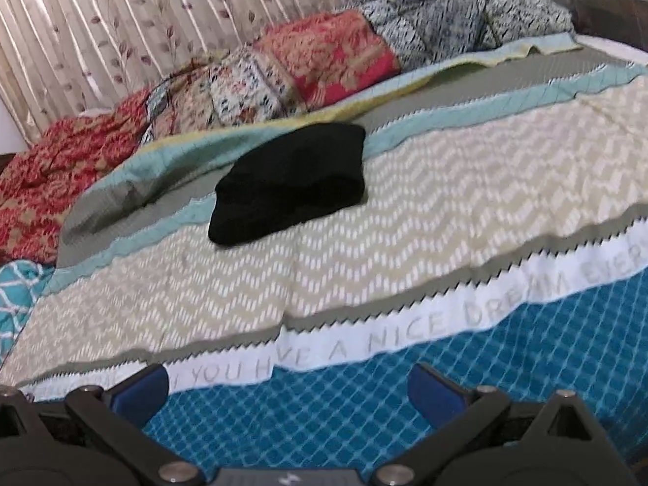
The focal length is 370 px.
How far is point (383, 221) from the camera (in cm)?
38.2
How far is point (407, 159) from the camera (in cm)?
44.2
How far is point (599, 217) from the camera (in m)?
0.226
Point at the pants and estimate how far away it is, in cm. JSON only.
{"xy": [290, 185], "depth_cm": 45.1}
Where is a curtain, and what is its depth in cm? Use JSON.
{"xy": [123, 27], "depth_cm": 108.4}
